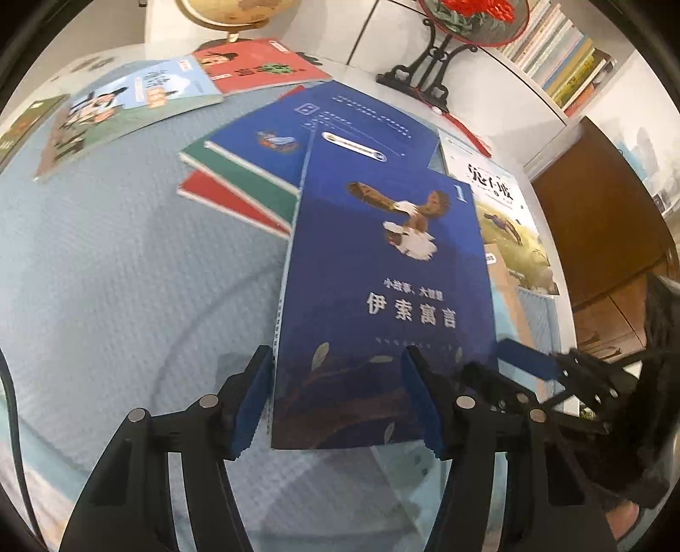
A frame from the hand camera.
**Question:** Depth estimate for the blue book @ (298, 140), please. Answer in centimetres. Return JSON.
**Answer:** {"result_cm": 18.8}

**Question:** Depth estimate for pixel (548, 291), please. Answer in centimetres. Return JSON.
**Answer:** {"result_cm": 23.8}

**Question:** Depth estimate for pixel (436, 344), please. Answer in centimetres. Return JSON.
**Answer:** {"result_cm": 15.4}

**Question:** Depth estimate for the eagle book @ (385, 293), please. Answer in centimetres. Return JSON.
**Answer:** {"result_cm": 15.3}

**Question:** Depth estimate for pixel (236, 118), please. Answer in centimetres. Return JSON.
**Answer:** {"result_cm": 19.6}

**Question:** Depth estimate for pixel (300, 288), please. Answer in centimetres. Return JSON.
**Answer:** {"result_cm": 13.6}

